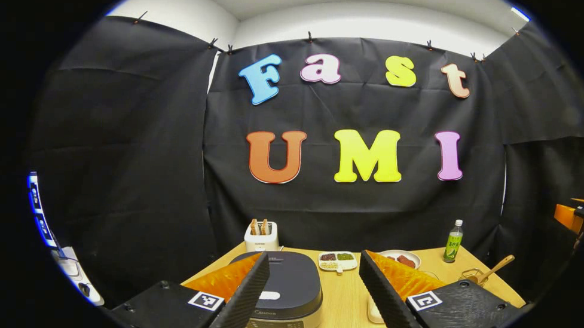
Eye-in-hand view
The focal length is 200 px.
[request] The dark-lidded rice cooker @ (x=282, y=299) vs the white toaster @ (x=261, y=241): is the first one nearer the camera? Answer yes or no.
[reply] Yes.
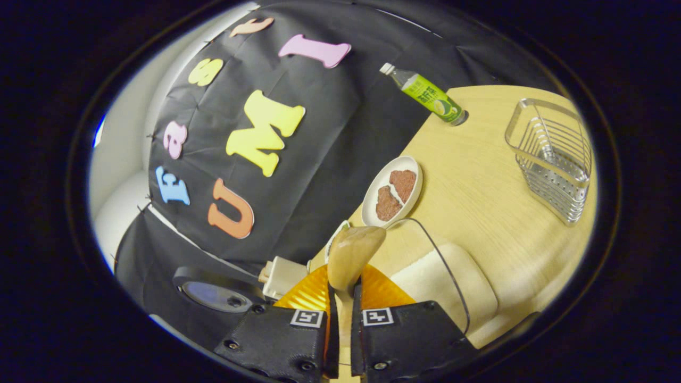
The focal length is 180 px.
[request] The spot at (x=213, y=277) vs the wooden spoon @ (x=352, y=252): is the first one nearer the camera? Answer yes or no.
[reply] No.
